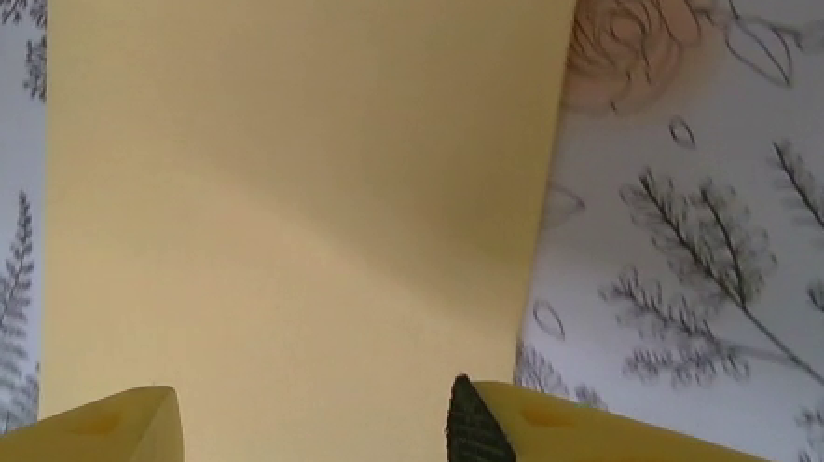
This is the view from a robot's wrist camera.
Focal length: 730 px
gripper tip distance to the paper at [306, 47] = 6.1 centimeters
